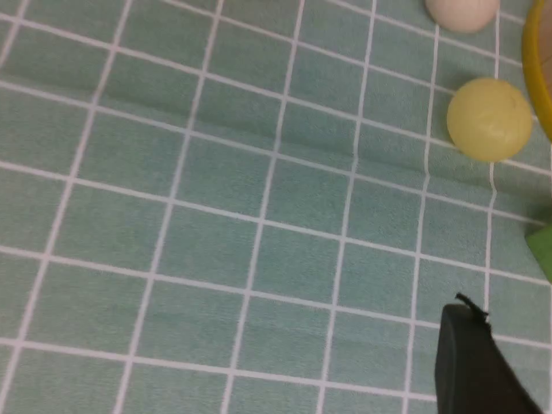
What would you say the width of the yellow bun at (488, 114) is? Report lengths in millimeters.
~52 mm.
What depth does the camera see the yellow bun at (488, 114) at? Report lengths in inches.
~12.3 in.
